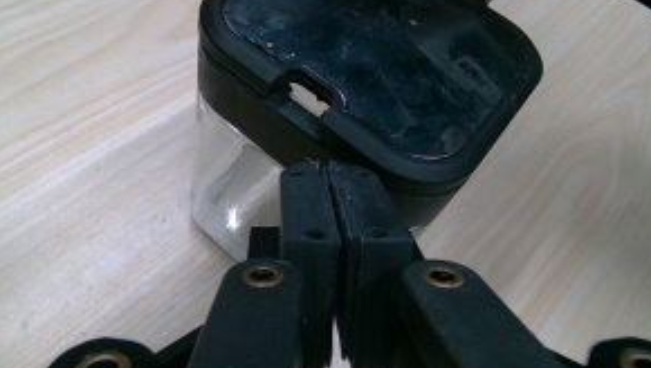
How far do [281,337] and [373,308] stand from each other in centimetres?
2.3

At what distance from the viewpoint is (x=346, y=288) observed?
0.081m

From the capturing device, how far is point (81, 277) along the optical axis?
6.10 inches

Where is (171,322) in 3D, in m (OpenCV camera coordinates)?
(-0.050, 0.045, 0.155)

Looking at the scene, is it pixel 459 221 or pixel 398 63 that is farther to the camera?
pixel 459 221

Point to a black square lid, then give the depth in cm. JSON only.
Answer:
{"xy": [378, 46], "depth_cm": 11.8}

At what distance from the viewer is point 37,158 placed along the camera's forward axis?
0.175 m

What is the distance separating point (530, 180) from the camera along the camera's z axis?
0.237m

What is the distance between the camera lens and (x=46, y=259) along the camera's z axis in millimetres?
155

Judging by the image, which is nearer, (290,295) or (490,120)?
(290,295)

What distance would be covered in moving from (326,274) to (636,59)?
0.330 metres

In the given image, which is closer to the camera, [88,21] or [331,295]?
[331,295]

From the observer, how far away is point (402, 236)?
78 millimetres

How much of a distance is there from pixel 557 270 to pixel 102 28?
22.9 centimetres

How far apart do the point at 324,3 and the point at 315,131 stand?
0.039m

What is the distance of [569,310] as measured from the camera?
0.656 ft

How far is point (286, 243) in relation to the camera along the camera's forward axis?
7.9cm

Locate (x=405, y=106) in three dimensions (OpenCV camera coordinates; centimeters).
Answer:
(1.7, -1.7, 10.9)
